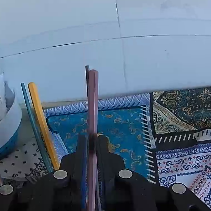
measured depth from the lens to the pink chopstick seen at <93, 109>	12.6 centimetres.
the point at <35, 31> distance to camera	27.4 centimetres.
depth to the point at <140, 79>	32.6 centimetres.
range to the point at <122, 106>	34.4 centimetres.
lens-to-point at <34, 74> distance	33.1 centimetres.
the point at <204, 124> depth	32.3 centimetres.
